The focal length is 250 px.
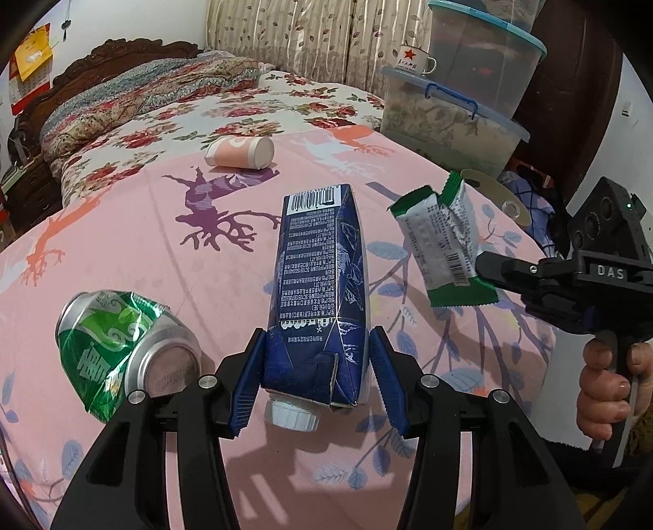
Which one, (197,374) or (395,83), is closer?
(197,374)

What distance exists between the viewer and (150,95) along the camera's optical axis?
0.851 metres

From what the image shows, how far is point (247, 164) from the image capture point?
0.322 metres

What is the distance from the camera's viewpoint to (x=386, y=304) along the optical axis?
0.211 metres

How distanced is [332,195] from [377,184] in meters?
0.248

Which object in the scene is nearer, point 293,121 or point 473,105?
point 473,105

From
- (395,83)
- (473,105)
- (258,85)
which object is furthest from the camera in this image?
(258,85)

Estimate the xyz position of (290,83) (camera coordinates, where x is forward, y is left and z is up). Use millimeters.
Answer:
(1199, 204, 1087)

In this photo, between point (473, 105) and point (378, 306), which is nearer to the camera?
point (378, 306)

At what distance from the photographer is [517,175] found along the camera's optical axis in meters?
0.733

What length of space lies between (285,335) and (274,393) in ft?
0.088

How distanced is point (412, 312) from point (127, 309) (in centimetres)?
22.4

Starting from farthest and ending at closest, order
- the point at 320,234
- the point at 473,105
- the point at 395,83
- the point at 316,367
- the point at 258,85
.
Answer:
the point at 258,85, the point at 395,83, the point at 473,105, the point at 320,234, the point at 316,367

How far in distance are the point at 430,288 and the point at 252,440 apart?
0.166 metres

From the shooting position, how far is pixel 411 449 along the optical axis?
0.434 ft

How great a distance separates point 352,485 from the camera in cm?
11.2

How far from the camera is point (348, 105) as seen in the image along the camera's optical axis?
3.250ft

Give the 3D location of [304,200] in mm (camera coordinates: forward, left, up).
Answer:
(146, 13, 39)

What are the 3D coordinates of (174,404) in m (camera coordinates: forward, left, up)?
(0.063, 0.050, -0.046)

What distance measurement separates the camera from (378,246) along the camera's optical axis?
262 mm

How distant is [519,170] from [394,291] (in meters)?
0.983

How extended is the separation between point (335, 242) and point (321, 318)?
1.51 inches

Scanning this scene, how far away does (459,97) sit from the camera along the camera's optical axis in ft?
1.561
